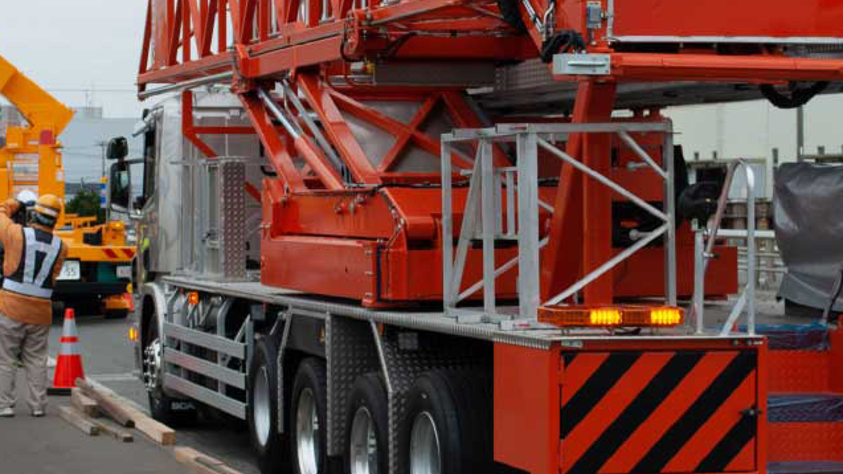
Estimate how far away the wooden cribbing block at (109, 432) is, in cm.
1382.8
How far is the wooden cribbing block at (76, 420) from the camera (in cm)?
1452.3
